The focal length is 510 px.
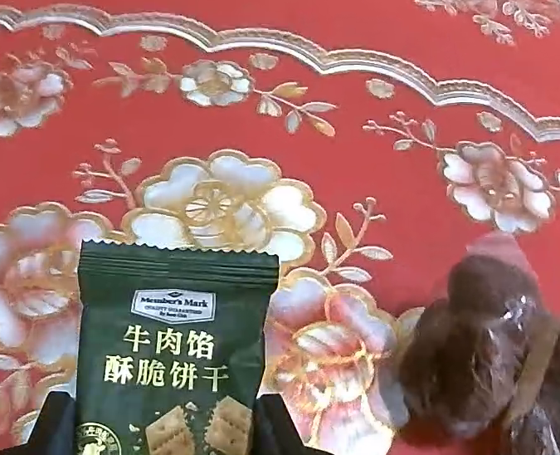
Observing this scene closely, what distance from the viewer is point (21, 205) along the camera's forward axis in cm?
16.5

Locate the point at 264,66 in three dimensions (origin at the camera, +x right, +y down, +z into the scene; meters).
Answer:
(-0.004, -0.067, 0.208)

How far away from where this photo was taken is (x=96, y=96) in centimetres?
19.4

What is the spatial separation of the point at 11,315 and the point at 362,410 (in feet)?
0.368

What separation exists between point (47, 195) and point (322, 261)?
98mm

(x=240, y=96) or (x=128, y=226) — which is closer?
(x=128, y=226)

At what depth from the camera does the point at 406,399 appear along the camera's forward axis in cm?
13.7

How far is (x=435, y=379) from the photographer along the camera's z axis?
4.88 inches

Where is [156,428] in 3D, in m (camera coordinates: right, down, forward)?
(-0.027, 0.045, 0.106)

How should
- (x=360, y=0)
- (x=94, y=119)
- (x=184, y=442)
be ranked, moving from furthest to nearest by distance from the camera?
1. (x=360, y=0)
2. (x=94, y=119)
3. (x=184, y=442)

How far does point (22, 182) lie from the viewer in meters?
0.170

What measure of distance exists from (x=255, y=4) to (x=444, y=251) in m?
0.146

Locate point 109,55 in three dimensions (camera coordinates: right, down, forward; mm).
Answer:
(-71, -78, 208)

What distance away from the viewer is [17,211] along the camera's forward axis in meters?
0.163

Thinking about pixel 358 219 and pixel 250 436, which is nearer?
pixel 250 436

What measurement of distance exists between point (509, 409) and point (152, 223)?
12.3 centimetres

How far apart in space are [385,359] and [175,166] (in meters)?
0.096

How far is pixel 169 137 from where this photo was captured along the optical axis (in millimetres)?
185

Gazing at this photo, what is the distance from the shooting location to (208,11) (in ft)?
0.748

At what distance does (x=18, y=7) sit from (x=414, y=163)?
0.690ft

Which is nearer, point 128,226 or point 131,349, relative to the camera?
point 131,349

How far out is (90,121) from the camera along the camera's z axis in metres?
0.187

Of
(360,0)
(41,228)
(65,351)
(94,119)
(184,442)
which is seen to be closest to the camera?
(184,442)
